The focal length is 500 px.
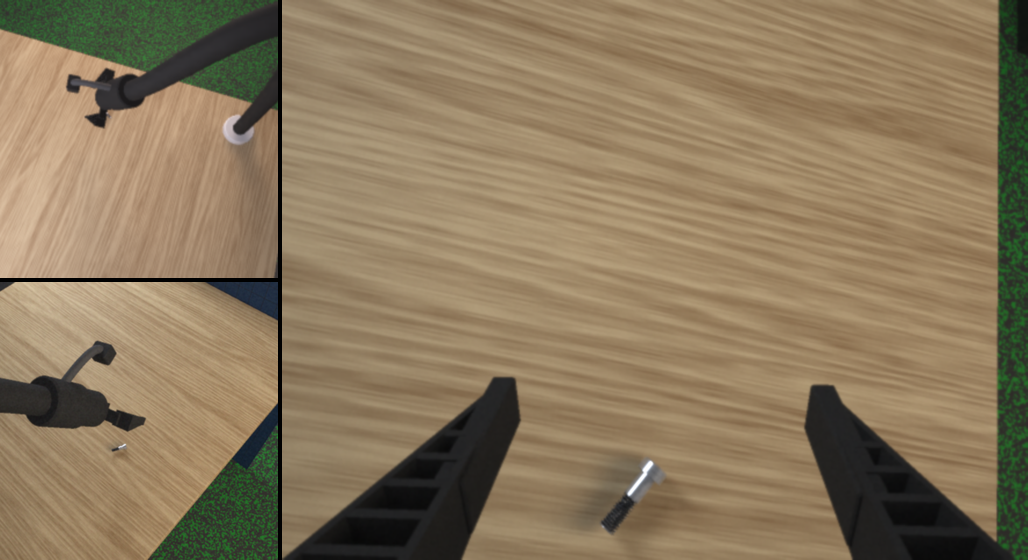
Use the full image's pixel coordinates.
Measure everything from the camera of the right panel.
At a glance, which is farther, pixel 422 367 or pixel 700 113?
pixel 700 113

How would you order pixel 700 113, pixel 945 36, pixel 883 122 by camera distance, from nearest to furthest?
pixel 700 113, pixel 883 122, pixel 945 36

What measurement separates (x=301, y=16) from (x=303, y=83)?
0.116ft

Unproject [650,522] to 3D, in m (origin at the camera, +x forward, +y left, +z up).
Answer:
(0.219, 0.002, -0.106)

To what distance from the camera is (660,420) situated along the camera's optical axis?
0.229 metres

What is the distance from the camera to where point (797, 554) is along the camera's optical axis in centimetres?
22.9

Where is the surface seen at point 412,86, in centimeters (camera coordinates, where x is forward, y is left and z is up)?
(23.9, 11.6, 9.2)

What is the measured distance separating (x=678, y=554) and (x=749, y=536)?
3.4cm

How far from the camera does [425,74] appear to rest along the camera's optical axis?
0.793 feet

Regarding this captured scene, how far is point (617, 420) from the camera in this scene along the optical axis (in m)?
0.225

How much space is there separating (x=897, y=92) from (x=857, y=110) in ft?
0.106

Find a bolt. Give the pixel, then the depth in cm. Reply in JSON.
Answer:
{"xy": [633, 493], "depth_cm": 21.1}

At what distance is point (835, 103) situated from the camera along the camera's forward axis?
0.289m

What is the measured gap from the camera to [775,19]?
0.960 ft

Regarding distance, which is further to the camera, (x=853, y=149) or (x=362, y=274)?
(x=853, y=149)

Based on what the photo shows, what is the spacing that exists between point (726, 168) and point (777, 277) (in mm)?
64

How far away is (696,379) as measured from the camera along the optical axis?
237 mm

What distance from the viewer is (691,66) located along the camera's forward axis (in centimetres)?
27.4
